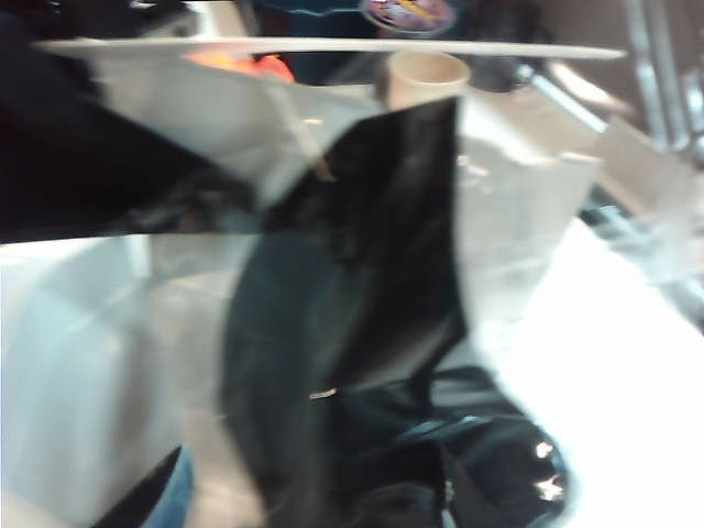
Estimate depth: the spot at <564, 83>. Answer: approximately 0.63 m
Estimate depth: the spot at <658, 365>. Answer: approximately 0.37 m
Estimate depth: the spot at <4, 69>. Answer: approximately 0.12 m
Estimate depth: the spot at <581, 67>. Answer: approximately 0.60 m
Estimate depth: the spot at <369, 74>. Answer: approximately 0.64 m
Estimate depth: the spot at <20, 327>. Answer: approximately 0.34 m
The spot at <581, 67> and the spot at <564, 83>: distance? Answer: approximately 0.03 m
